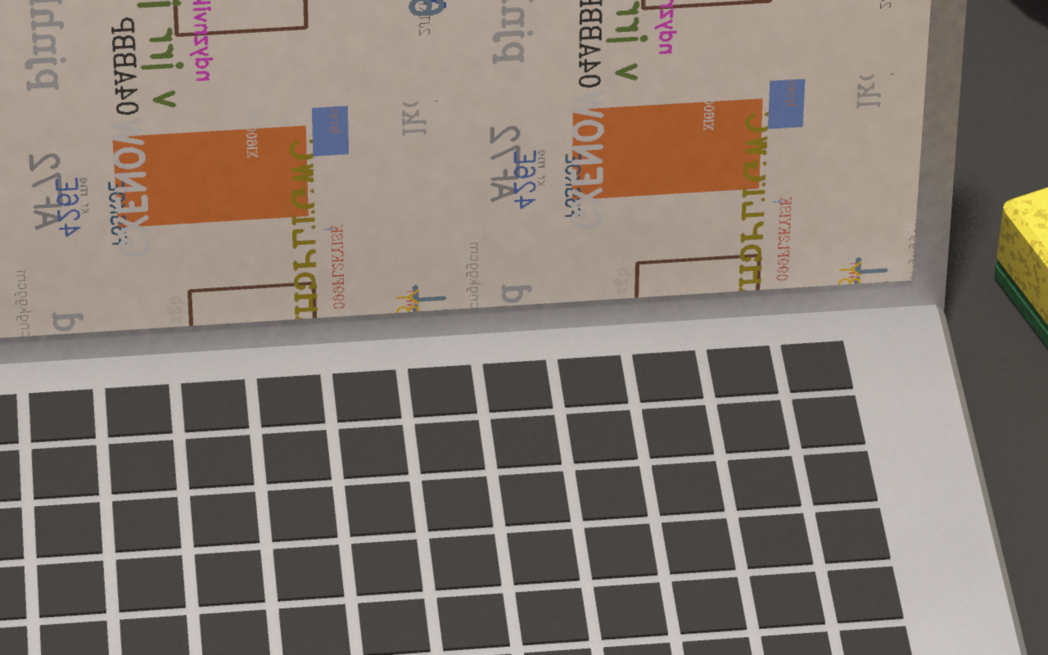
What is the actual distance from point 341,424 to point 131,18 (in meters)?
0.118

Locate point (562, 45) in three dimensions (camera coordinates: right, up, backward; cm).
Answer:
(0.9, 6.9, -110.6)

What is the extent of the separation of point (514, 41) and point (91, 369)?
0.457 ft

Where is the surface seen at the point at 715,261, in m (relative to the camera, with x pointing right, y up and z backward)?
(0.049, 0.017, -1.150)

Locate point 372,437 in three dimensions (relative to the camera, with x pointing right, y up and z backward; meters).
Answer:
(-0.038, -0.027, -1.129)

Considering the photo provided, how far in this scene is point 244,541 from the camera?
110.4 cm

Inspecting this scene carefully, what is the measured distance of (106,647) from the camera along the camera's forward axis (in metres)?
1.080

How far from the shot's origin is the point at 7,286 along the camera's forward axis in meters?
1.130

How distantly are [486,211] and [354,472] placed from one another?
73 millimetres

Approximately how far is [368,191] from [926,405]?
15.0 centimetres

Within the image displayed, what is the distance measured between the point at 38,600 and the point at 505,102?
0.544 ft

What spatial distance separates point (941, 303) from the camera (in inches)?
45.92

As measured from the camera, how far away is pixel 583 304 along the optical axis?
1154mm

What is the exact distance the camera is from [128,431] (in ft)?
3.702

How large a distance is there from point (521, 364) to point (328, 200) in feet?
0.218

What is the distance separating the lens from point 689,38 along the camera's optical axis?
1109 mm

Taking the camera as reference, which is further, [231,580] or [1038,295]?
[1038,295]

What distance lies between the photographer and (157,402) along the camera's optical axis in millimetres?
1135

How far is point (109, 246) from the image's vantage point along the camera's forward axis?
1.126 m
